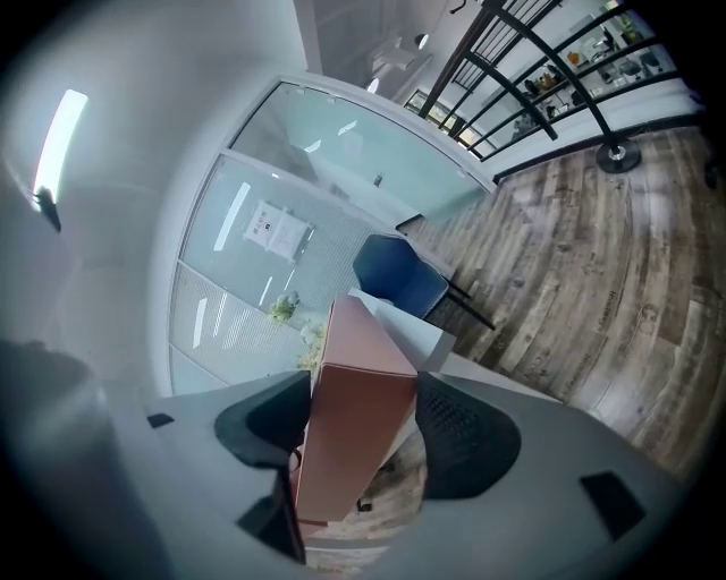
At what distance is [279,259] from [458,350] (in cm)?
146.9

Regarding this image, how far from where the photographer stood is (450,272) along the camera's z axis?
137.3 centimetres

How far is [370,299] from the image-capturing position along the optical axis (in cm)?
52.7

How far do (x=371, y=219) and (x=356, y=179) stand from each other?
1479mm

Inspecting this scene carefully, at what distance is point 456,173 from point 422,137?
0.468 m

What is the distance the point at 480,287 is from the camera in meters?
1.040

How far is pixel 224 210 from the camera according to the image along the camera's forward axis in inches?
46.27

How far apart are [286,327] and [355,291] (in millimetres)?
891

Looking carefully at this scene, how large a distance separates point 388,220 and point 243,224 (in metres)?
2.512

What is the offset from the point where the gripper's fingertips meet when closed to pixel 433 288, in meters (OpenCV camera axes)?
(0.377, -0.058, 0.719)

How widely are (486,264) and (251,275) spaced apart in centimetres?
185.2

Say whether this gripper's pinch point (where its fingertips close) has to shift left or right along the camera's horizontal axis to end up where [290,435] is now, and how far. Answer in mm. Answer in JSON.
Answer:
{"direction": "left", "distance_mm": 26}

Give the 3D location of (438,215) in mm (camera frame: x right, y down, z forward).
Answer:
(1006, -951, 2003)

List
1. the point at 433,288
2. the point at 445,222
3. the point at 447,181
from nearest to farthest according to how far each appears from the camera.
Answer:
the point at 433,288
the point at 447,181
the point at 445,222

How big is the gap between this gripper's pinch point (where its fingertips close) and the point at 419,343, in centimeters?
12.5

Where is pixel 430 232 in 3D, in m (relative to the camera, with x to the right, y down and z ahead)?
(0.987, -0.799, 2.254)

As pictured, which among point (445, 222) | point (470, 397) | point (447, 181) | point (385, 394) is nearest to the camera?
point (470, 397)

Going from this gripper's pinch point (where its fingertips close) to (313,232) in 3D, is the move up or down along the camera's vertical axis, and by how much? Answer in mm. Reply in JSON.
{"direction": "up", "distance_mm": 499}

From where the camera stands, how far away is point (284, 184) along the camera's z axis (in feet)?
3.883

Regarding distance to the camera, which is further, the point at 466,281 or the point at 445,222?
the point at 445,222

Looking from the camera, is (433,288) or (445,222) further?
(445,222)

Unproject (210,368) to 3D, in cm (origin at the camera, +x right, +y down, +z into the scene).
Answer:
(-172.0, 91.4, 148.5)

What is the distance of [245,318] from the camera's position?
4.559ft

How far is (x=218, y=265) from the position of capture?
127.0 cm

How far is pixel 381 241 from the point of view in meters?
1.059

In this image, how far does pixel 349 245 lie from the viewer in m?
1.333

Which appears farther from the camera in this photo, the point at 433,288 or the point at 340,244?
the point at 340,244
